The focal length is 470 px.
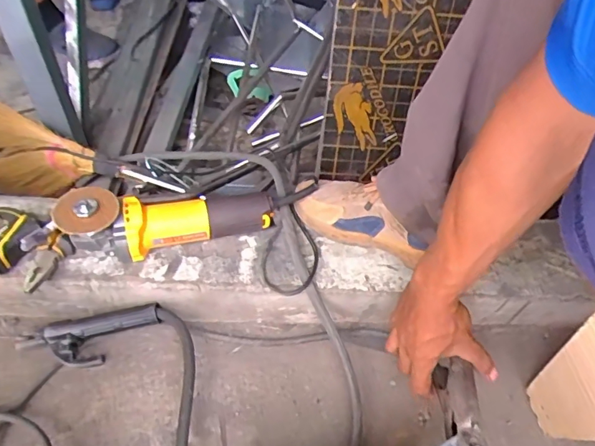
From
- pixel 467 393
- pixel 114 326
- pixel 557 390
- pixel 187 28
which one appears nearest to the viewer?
pixel 467 393

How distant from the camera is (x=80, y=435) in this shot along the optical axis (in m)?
0.593

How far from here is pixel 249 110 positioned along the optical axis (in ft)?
4.394

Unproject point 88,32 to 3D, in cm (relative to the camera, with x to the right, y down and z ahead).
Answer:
(-63.0, -57.4, 141.6)

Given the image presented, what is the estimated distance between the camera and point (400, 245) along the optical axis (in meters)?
0.633

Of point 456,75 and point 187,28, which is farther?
point 187,28

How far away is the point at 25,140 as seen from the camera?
844 millimetres

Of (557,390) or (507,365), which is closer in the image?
(557,390)

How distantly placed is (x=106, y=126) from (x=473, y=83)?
2.909ft

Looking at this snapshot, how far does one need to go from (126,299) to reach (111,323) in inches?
1.51

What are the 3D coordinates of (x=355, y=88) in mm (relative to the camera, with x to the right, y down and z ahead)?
(85, -195, 683)

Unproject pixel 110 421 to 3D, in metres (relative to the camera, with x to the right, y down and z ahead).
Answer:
(-0.241, 0.256, 0.606)

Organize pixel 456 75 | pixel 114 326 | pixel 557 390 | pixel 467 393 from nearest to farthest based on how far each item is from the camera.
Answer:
pixel 456 75 < pixel 467 393 < pixel 557 390 < pixel 114 326

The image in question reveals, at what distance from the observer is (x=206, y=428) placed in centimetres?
61.3

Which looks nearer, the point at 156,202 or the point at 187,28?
the point at 156,202

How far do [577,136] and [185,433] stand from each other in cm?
48.0

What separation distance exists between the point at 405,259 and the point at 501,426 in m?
0.262

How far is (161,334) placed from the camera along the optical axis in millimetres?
684

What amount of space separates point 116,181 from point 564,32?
32.43 inches

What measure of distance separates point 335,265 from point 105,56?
1193 millimetres

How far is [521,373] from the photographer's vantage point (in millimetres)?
690

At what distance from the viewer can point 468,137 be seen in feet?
1.511

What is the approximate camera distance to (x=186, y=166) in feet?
3.178
